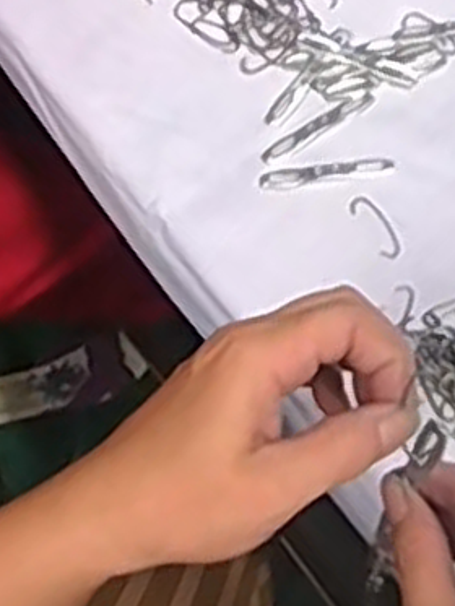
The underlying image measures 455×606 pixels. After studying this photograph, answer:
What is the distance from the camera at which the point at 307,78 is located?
586 mm

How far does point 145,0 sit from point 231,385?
336 mm

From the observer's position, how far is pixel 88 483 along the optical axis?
366 mm

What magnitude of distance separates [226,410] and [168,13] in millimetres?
330

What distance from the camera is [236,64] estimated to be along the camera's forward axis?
595mm

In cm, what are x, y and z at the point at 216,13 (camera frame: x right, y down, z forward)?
(-0.6, -16.7, 61.0)

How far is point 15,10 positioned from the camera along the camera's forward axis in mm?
623

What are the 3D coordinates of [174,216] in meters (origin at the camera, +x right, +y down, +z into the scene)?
(-0.028, -0.046, 0.570)

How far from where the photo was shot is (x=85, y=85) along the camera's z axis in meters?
0.60

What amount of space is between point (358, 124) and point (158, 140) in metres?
0.11

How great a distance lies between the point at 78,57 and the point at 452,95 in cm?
21.0

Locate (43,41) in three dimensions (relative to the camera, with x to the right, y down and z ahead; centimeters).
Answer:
(-10.7, -15.1, 61.1)

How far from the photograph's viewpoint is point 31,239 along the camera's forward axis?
0.78m

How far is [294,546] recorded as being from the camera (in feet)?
4.05

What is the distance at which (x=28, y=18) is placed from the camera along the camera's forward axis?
621mm

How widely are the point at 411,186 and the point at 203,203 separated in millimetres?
109

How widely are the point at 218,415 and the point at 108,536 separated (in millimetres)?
53

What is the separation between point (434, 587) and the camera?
0.37 metres
